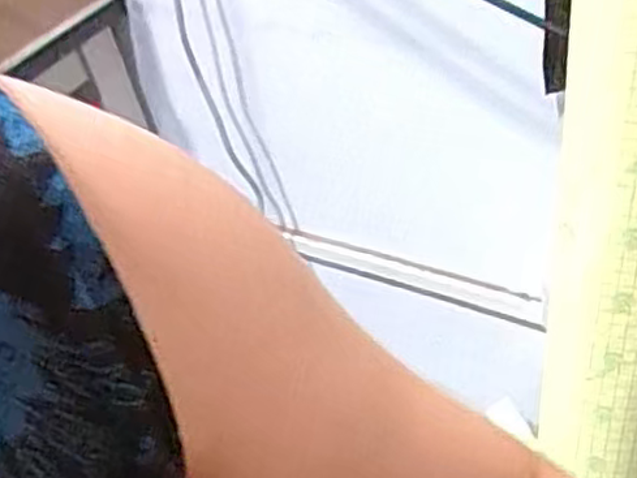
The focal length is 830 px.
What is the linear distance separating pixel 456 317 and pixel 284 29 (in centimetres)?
39.5

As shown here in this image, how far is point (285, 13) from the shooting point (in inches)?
34.25

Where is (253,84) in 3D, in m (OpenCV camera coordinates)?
(-0.071, -0.174, 0.954)

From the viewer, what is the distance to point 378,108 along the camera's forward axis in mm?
901

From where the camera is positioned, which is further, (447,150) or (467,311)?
(467,311)

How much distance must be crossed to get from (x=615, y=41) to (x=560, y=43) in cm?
17.0

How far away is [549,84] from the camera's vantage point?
2.300 feet

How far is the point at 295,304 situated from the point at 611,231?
0.315 m

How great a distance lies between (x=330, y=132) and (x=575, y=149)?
0.464 m

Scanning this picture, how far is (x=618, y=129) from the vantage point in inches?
19.00

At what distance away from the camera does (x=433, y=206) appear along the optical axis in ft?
3.116

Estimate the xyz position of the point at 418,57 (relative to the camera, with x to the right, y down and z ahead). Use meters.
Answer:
(0.100, -0.176, 0.811)

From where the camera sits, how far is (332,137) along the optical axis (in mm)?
956

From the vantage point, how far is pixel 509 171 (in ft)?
2.778

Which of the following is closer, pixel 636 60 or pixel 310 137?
pixel 636 60

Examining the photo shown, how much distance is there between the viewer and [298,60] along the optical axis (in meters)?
0.908

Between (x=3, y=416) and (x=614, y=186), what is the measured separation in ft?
1.364

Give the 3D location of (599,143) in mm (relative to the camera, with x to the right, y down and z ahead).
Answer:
(174, -58, 498)

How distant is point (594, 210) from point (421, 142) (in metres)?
0.397

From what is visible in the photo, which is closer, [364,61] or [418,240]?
[364,61]

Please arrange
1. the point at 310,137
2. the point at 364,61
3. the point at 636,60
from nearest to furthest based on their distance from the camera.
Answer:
the point at 636,60 < the point at 364,61 < the point at 310,137

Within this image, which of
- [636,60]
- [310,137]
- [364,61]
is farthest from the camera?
[310,137]

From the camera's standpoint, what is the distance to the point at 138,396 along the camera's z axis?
182 millimetres
